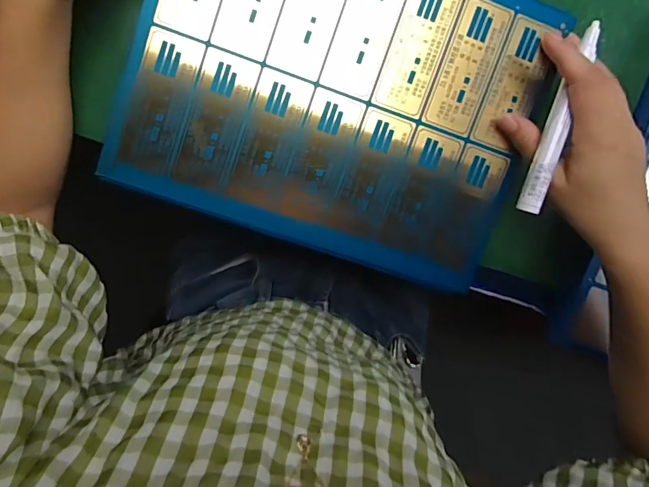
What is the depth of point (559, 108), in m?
0.286
